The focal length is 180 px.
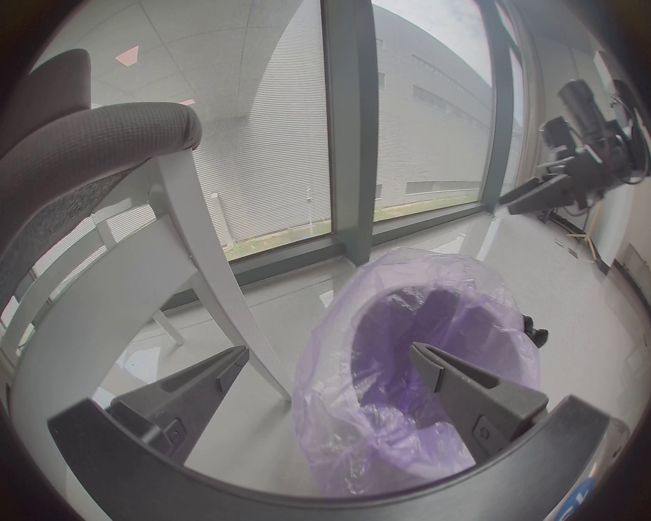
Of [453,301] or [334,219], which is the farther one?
[334,219]

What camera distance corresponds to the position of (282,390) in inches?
9.74

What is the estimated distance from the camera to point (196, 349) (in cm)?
38.9

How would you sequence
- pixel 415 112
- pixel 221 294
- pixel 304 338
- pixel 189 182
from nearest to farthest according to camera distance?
pixel 189 182 → pixel 221 294 → pixel 304 338 → pixel 415 112

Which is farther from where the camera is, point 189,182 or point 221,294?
point 221,294

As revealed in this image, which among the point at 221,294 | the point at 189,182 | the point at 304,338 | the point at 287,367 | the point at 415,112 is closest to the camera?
the point at 189,182

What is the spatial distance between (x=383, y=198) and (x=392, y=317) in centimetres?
65.4

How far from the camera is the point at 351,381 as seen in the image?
14.2 centimetres

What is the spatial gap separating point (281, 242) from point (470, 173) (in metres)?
1.328

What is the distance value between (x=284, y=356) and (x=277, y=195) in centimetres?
47.7

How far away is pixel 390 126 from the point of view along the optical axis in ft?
1.831

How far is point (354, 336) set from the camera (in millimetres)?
183

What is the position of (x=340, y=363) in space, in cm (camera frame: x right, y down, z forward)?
(1.5, 9.8, 15.6)

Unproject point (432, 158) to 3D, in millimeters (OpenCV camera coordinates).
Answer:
(544, -525, 725)

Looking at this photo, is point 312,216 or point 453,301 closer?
point 453,301

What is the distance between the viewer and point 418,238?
2.612 ft

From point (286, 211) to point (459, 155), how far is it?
3.502 ft

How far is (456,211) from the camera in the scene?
0.937 metres

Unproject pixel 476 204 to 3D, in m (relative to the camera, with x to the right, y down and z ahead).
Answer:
(1.182, -0.449, 1.078)

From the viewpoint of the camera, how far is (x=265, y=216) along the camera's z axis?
22.33 inches

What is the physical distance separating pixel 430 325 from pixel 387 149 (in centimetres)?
66.6

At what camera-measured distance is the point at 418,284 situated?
22.3 centimetres

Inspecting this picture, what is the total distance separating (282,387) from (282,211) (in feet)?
1.687
